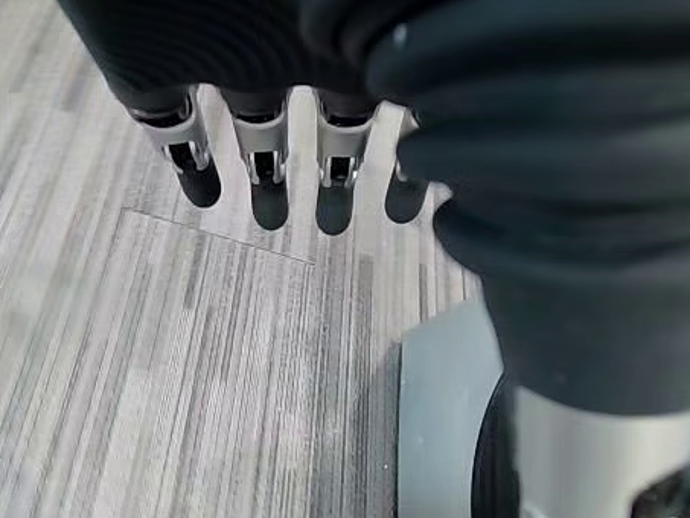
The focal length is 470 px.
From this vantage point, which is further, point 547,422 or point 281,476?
point 281,476

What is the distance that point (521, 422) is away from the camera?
88 mm

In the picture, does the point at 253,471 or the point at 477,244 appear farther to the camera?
the point at 253,471

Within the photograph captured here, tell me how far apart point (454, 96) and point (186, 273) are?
0.604 meters

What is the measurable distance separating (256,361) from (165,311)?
13.5 centimetres

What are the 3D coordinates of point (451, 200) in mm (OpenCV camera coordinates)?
(18, -10, 81)

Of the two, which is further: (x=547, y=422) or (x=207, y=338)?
(x=207, y=338)

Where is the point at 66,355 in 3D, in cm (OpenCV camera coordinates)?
(-32.2, 11.2, 52.5)

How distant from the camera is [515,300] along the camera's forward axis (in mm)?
75

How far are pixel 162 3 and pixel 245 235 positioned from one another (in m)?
0.618

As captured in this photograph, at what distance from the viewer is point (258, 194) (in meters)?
0.187

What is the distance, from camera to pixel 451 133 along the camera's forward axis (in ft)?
0.220

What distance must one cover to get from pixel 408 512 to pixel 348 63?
25.64 inches

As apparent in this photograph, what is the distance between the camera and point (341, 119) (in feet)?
0.441

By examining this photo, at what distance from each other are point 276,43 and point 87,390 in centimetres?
55.7

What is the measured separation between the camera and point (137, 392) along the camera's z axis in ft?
1.781

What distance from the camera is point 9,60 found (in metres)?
0.636

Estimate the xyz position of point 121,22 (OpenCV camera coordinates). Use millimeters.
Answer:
(-36, -38, 77)

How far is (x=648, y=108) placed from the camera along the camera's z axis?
0.176 ft

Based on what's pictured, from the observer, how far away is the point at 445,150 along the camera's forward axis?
0.069 metres

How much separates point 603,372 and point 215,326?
58.2 cm
